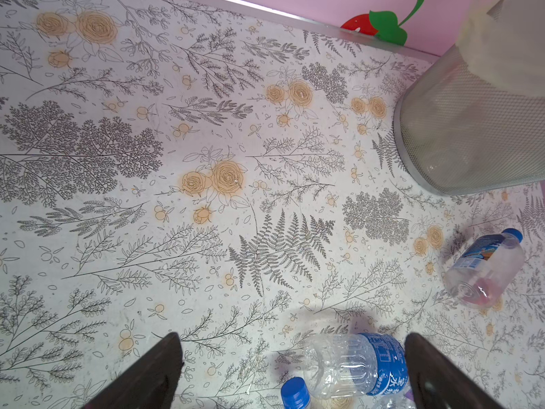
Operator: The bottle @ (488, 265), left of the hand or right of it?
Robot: right
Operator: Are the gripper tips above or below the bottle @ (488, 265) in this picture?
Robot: below
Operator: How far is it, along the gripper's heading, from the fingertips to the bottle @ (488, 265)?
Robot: 22.0 centimeters
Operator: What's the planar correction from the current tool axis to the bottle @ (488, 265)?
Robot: right by 29.8 centimeters / down by 14.4 centimeters
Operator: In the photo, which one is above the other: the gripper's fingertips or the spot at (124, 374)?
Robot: the gripper's fingertips
